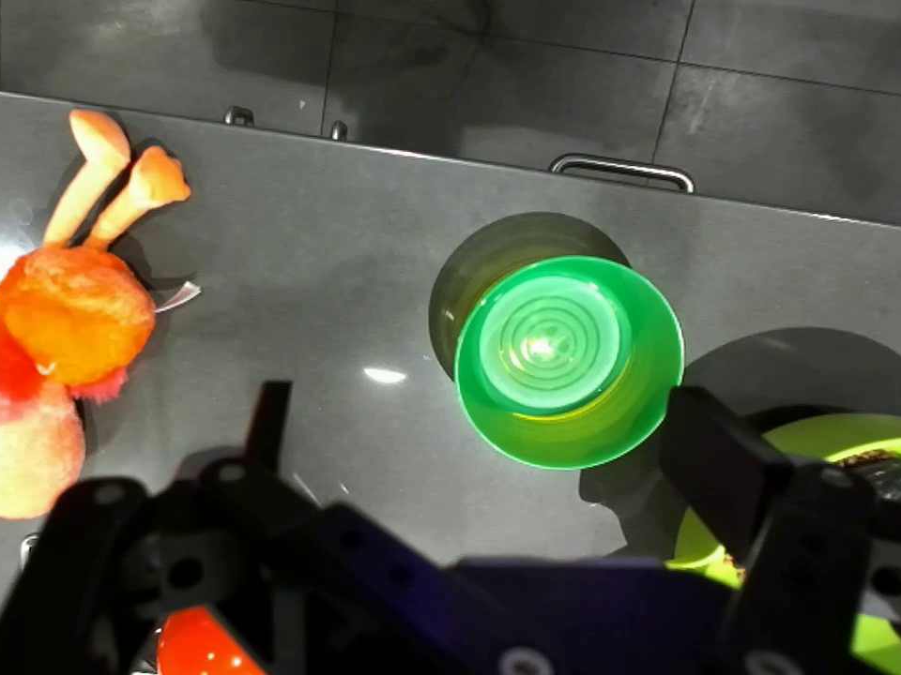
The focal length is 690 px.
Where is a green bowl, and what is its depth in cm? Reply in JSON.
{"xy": [569, 350], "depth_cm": 41.1}
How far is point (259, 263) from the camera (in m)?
0.416
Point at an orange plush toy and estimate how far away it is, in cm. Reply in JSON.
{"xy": [65, 331], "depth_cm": 35.3}
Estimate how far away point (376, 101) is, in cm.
132.2
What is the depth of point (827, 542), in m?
0.092
